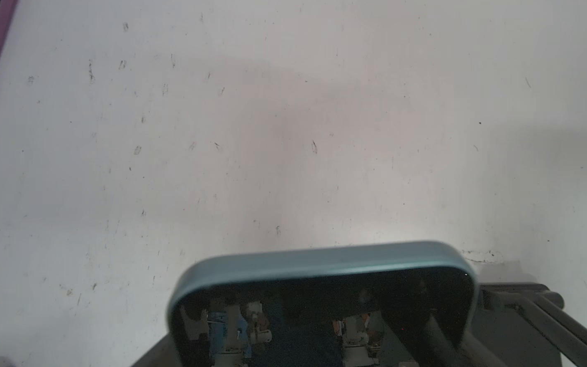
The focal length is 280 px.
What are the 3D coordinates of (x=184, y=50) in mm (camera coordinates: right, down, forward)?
(-89, -103, 236)

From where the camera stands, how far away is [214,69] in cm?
23.5

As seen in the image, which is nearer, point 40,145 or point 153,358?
point 153,358

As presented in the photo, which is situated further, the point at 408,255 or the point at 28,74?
the point at 28,74

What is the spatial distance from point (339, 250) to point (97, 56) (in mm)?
252

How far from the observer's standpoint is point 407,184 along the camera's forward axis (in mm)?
227

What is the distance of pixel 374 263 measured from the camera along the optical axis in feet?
0.222

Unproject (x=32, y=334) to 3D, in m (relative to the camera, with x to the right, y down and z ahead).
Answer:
(-0.165, 0.089, 0.187)

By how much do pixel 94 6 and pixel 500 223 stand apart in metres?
0.373

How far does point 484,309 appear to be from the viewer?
0.663 ft

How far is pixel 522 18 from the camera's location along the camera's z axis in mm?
269

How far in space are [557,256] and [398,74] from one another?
19.6 centimetres

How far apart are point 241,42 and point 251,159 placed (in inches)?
3.87

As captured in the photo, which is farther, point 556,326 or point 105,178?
point 105,178

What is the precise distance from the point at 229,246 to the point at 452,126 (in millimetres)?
211

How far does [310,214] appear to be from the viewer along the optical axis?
216mm

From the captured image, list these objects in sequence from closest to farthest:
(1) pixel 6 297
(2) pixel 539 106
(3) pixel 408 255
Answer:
(3) pixel 408 255, (1) pixel 6 297, (2) pixel 539 106

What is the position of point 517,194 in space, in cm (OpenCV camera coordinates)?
(19.4, 0.8, 23.2)

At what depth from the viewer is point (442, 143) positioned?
236mm

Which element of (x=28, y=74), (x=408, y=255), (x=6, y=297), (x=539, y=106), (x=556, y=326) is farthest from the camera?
(x=539, y=106)

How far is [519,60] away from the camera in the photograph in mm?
261

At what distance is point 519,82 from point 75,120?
38.3 cm

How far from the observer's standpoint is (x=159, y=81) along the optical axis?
228 mm
